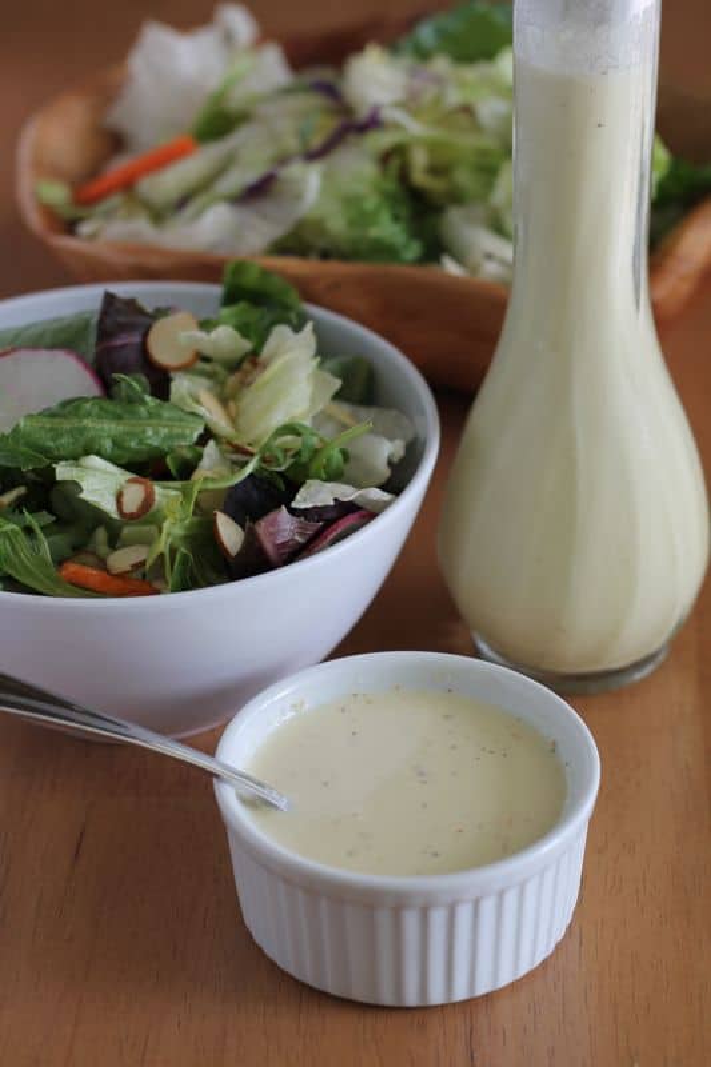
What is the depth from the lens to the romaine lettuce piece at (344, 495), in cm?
75.2
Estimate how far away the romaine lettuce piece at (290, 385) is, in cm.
78.5
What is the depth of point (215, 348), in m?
0.810
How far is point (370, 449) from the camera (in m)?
0.785
